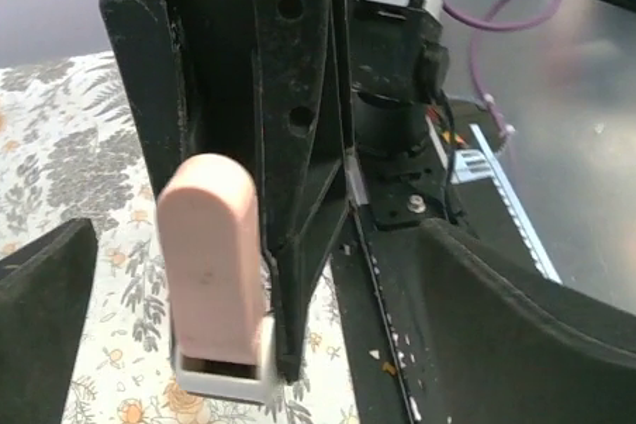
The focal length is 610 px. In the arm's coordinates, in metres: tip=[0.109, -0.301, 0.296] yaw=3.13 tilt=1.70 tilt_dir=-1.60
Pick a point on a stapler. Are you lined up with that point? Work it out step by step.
Stapler: pixel (211, 276)
Going straight down, the gripper lands at: (259, 224)
Error right in the image ~ -0.014 m
Error up in the image ~ -0.007 m
Image right, in the arm's axes = (cos(yaw), sin(yaw)) = (cos(3.13), sin(3.13)) = (-1.000, 0.012)
Image up, in the arm's axes = (-sin(yaw), cos(yaw)) = (-0.012, -1.000)
Move = error right * image right + error up * image up = -0.014 * (-1.000, 0.012) + (-0.007) * (-0.012, -1.000) = (0.014, 0.007) m
Goal = tip + move = (0.109, -0.301) + (0.014, 0.007) = (0.123, -0.294) m
Distance to move = sqrt(0.014**2 + 0.007**2) = 0.016 m
Lined up (within 0.02 m)? 0.016 < 0.02, so yes
